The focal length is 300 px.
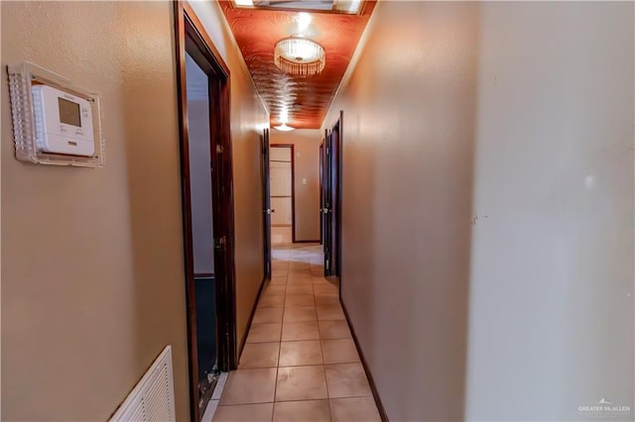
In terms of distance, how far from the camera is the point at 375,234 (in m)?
1.87

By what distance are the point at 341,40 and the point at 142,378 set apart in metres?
2.27

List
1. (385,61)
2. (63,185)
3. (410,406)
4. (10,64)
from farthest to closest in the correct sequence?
1. (385,61)
2. (410,406)
3. (63,185)
4. (10,64)

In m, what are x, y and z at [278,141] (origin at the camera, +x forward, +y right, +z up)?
(6.25, -0.80, 1.44)

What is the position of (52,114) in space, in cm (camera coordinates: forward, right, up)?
(56, -49, 18)

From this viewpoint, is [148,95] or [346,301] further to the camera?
[346,301]

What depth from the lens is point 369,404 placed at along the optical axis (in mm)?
1820

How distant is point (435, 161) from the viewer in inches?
40.6

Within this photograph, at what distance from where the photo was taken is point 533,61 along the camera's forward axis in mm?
617

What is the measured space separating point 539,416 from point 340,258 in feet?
9.27

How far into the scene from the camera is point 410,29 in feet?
4.06

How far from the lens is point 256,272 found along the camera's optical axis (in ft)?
10.7

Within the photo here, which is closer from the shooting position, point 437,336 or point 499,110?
point 499,110

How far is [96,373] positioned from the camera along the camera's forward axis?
70 centimetres

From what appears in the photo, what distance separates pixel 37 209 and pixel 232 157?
1.59m

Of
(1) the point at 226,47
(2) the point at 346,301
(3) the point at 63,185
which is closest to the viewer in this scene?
(3) the point at 63,185

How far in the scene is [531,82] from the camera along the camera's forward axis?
0.62 metres

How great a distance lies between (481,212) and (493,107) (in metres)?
0.26

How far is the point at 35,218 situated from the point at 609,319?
3.35 ft

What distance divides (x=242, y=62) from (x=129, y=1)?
180cm

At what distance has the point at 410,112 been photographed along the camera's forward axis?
1.26 meters

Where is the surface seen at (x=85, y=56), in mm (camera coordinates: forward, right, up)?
(674, -514, 342)
